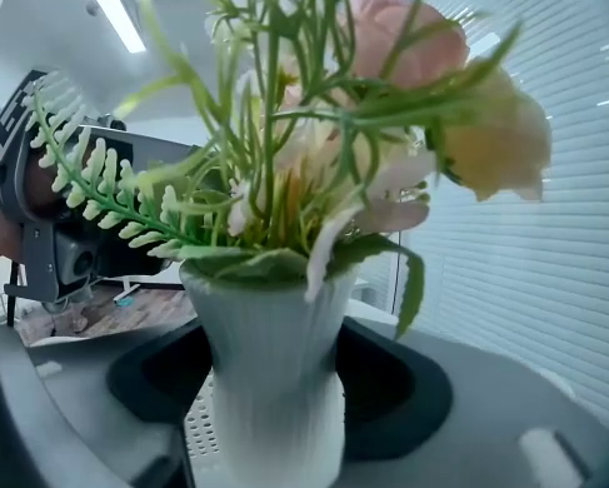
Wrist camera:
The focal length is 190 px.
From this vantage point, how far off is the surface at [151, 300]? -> 2.08 m.
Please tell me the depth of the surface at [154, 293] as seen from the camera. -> 2.31 m.
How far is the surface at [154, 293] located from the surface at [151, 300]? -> 0.28 m.
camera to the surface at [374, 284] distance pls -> 0.81 m.
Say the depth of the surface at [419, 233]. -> 0.60 m.
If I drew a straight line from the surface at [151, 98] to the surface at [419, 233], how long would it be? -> 3.81 m.
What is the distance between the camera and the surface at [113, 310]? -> 1.58 m.
